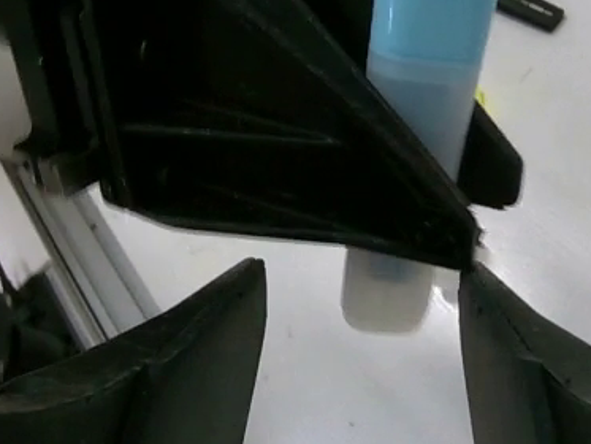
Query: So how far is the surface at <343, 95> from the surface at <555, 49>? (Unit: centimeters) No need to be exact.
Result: about 46 cm
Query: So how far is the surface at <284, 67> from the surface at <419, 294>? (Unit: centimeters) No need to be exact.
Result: about 7 cm
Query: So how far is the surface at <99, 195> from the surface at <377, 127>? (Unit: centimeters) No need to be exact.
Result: about 61 cm
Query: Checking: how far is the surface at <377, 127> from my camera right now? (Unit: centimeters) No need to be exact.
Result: about 12 cm
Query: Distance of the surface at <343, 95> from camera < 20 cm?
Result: yes
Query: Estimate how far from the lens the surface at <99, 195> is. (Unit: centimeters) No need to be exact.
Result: about 69 cm
